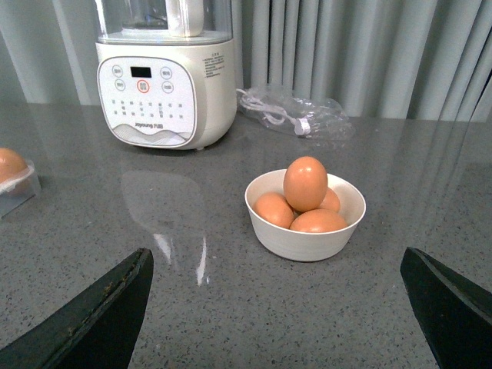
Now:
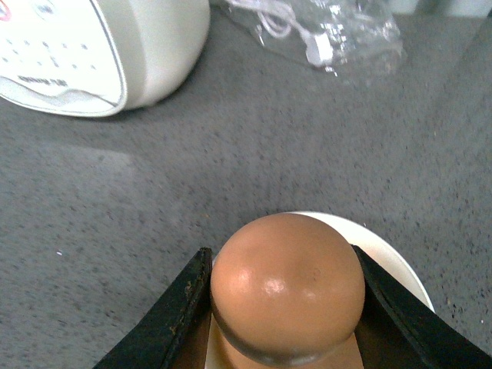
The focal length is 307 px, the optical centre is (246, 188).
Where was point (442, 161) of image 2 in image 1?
[378, 173]
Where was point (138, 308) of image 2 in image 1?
[203, 224]
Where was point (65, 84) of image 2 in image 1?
[161, 127]
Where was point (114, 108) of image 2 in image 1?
[186, 141]
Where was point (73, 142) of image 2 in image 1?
[154, 163]
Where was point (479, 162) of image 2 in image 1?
[400, 174]
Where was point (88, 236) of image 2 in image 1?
[170, 198]
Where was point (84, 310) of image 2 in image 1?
[172, 225]
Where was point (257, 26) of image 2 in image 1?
[264, 117]
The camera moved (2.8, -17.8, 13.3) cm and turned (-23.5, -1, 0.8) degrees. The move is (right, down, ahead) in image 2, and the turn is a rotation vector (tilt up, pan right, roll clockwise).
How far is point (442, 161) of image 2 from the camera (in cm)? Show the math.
Same point in image 1: (378, 173)
Lens distortion: small
Corrected for the turn = (378, 173) rotated by (23.5, 1, -0.8) degrees = (399, 33)
Shift in y = 33 - 161 = -128 px
Pixels from centre = 33 - 188 = -155 px
Depth = (focal length * move down - pixels from centre * move ahead) / shift = (307 * (-17.8) - (-155) * 13.3) / (-128) = (-5464.6 - (-2061.5)) / (-128) = -3403.1 / (-128) = 26.6 cm
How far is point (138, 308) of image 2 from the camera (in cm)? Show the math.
Same point in image 1: (203, 224)
Lens distortion: small
Corrected for the turn = (203, 224) rotated by (23.5, 1, -0.8) degrees = (207, 96)
Shift in y = 96 - 308 = -212 px
Pixels from centre = 96 - 188 = -92 px
Depth = (focal length * move down - pixels from centre * move ahead) / shift = (307 * (-17.8) - (-92) * 13.3) / (-212) = (-5464.6 - (-1223.6)) / (-212) = -4241 / (-212) = 20.0 cm
